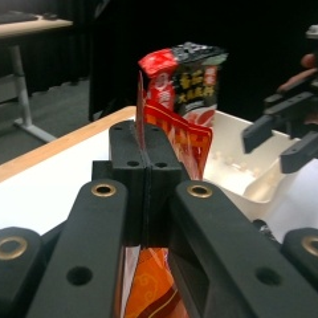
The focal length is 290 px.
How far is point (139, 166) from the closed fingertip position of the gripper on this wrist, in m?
0.02

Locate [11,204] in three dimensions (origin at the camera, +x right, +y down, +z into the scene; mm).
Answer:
(-229, 71, 418)

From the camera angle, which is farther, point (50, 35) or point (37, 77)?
point (37, 77)

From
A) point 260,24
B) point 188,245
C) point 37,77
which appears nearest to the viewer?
point 188,245

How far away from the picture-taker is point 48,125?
2.00m

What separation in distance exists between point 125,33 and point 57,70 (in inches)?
50.30

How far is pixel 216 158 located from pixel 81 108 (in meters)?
1.93

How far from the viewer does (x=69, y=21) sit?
138.1cm

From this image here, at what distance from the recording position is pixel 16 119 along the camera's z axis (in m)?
1.99

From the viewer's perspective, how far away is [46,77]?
244.7 cm

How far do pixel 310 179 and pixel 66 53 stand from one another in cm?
243.8

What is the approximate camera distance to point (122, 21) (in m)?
1.44

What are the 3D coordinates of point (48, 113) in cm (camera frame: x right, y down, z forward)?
(-87.3, -36.2, 216.9)

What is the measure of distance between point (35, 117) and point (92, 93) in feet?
2.41

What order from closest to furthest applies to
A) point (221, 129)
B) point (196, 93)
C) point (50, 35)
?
point (196, 93)
point (221, 129)
point (50, 35)

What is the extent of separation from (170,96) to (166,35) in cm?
105.4

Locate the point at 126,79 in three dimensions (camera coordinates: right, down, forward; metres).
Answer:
(-0.185, -0.449, 1.602)

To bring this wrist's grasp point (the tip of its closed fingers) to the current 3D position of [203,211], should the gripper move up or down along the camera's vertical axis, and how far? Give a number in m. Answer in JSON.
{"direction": "down", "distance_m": 0.017}

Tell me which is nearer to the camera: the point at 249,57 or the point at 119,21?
the point at 249,57

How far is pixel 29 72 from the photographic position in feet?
7.52

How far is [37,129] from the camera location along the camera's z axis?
6.182 feet

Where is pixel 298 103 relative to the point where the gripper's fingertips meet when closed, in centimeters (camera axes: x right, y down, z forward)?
(15.2, -5.1, 20.9)

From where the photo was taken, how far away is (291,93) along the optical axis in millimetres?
331

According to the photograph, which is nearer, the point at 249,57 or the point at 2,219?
the point at 2,219

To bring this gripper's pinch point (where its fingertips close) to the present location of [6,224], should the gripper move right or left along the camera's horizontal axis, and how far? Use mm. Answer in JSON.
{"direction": "left", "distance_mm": 208}

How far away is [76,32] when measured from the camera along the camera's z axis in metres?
1.34

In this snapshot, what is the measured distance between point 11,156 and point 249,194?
1.57 meters
